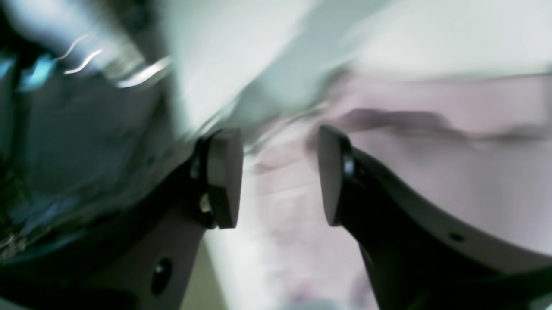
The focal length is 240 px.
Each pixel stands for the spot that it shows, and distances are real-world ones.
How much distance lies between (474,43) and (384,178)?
0.166m

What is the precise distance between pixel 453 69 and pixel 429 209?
162 millimetres

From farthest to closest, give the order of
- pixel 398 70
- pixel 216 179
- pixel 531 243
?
pixel 398 70
pixel 531 243
pixel 216 179

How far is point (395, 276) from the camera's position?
67mm

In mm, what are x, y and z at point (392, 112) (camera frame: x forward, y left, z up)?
(194, -95, 36)

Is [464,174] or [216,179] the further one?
[464,174]

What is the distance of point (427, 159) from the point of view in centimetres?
17.7

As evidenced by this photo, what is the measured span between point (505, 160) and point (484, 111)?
0.035 meters

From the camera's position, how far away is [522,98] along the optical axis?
15.0 cm

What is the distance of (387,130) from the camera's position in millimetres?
197

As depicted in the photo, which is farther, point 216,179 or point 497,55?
point 497,55

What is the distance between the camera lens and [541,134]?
143mm

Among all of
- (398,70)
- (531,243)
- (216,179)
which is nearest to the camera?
(216,179)

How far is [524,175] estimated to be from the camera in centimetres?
14.5

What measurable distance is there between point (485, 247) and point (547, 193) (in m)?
0.148

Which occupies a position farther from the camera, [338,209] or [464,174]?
[464,174]

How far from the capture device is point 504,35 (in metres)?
0.158

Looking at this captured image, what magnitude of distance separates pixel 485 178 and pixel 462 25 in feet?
0.366

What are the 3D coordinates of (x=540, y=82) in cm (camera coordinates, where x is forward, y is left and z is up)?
(14.6, -16.7, 4.6)

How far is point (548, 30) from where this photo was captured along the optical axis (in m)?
0.146

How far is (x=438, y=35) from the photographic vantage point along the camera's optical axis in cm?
17.9

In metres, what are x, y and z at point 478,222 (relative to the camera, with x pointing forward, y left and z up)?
(0.155, -0.133, -0.044)

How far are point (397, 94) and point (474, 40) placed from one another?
60 millimetres
